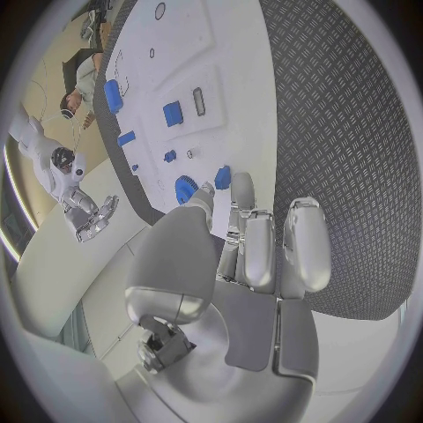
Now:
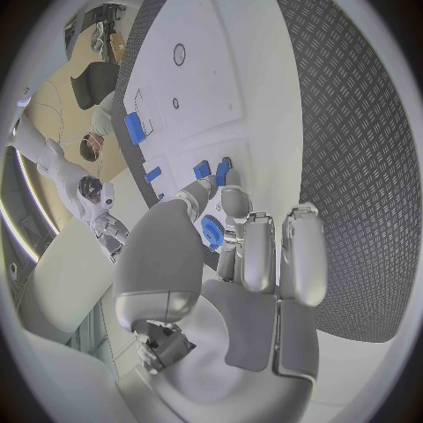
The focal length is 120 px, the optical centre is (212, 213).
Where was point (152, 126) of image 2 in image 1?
[128, 83]
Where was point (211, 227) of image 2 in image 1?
[186, 189]
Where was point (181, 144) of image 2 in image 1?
[154, 95]
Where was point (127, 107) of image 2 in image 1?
[107, 76]
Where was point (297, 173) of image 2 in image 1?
[270, 87]
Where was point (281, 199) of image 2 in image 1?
[257, 123]
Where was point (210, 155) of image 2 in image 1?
[181, 94]
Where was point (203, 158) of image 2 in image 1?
[174, 99]
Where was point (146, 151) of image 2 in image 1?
[123, 120]
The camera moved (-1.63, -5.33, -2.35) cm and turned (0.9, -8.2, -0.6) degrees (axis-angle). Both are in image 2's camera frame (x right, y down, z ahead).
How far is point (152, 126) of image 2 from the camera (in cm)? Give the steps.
Same point in image 1: (128, 83)
Lens distortion: too large to triangulate
Depth by eye ≈ 16.2 cm
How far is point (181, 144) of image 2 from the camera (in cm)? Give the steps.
Same point in image 1: (154, 95)
Lens distortion: too large to triangulate
Depth by eye ≈ 16.6 cm
